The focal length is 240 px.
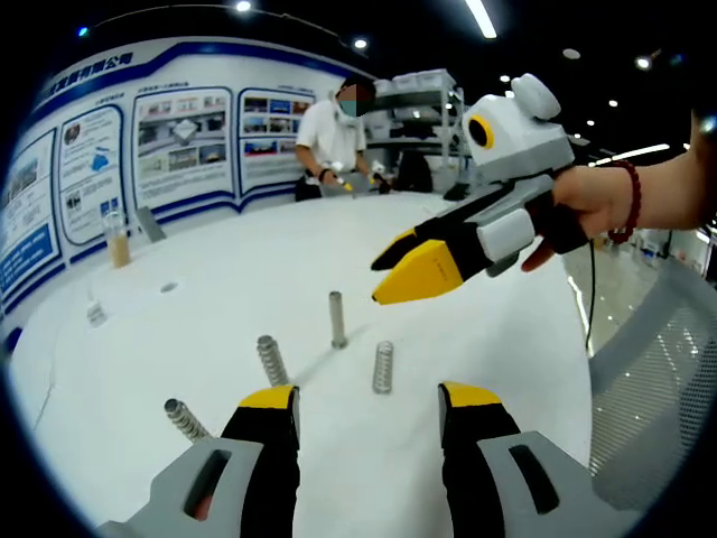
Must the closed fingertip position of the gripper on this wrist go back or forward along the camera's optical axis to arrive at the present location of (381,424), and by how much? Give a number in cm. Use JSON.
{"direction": "forward", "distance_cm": 3.3}

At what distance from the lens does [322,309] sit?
28.8 centimetres

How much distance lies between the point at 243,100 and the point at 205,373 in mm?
2432

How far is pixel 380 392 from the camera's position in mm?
176

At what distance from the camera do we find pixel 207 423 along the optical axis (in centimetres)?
13.2

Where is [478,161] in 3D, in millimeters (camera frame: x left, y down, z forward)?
(-95, -94, 165)

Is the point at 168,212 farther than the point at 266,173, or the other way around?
the point at 266,173

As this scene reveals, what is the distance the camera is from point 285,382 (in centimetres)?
17.0

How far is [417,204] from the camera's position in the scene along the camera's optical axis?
3.549ft

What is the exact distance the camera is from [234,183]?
1.869 m

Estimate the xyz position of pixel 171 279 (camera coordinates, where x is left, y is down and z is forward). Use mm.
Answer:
(388, 9, 365)

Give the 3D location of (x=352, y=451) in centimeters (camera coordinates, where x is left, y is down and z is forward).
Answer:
(0.8, 11.9, 12.8)

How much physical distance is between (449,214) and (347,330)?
0.516 ft

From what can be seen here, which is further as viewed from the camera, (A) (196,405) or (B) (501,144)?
(A) (196,405)

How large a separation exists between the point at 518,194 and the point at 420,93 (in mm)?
2480

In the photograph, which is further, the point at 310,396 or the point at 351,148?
the point at 351,148

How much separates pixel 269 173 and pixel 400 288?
2455 millimetres

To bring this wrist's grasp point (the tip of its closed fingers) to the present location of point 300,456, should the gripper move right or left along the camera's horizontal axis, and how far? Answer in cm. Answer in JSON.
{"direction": "left", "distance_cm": 4.6}

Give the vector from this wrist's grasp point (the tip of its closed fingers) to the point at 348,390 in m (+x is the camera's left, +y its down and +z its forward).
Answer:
(0.016, 0.036, 0.063)

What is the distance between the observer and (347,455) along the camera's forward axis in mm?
125

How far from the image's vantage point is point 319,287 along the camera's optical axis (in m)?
0.342

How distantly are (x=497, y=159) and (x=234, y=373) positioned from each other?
0.283m

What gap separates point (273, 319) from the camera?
0.267 metres

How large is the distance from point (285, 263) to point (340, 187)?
3.604ft

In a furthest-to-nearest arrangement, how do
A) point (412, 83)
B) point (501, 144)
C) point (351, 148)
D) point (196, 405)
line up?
point (412, 83), point (351, 148), point (196, 405), point (501, 144)

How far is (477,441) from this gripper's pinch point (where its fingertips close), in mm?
67

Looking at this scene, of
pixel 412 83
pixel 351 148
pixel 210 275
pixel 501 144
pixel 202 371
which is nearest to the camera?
pixel 501 144
